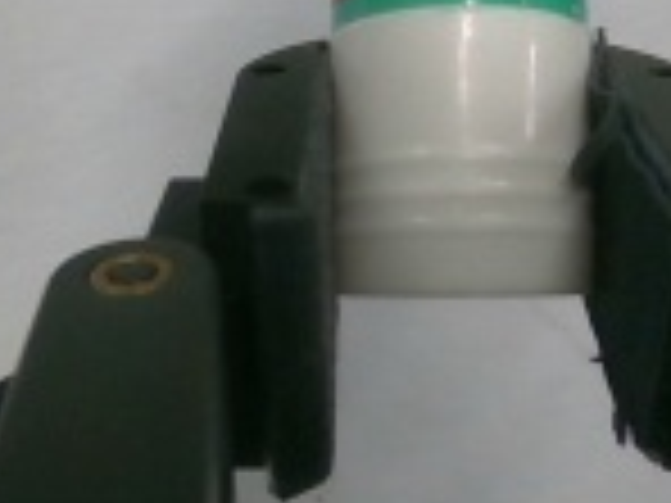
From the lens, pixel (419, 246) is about 9.3 centimeters away.
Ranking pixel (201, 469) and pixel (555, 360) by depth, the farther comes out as pixel (555, 360).
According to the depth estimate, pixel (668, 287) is 7.8 centimeters from the camera.
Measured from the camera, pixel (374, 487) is 16.5 centimeters away.
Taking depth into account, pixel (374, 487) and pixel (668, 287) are 9.6 centimeters apart.
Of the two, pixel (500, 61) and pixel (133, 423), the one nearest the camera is pixel (133, 423).
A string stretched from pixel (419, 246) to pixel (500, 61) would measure 1.9 centimeters.
